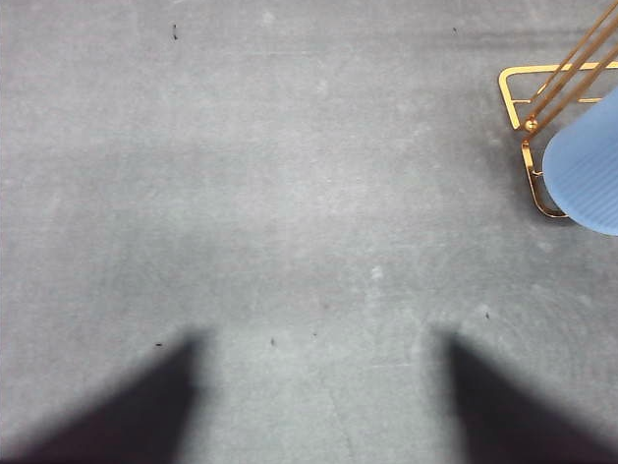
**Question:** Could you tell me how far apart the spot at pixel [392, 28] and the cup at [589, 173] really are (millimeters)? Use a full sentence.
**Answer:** The distance from the spot at pixel [392, 28] to the cup at [589, 173] is 210 mm.

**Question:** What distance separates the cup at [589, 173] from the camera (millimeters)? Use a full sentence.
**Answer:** The cup at [589, 173] has a depth from the camera of 257 mm.

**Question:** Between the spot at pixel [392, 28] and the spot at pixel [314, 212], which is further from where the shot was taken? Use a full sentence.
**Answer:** Of the pair the spot at pixel [314, 212] and the spot at pixel [392, 28], the one farther out is the spot at pixel [392, 28].

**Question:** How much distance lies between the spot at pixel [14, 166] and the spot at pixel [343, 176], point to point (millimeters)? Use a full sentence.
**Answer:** Measured in 3D, the distance from the spot at pixel [14, 166] to the spot at pixel [343, 176] is 239 mm.

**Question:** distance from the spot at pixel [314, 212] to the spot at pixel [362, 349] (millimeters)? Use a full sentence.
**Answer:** The distance separating the spot at pixel [314, 212] and the spot at pixel [362, 349] is roughly 102 mm.

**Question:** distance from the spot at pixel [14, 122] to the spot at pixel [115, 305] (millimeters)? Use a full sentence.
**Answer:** The segment joining the spot at pixel [14, 122] and the spot at pixel [115, 305] has a length of 167 mm.

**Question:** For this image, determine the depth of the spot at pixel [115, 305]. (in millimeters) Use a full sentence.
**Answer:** The estimated depth of the spot at pixel [115, 305] from the camera is 300 mm.

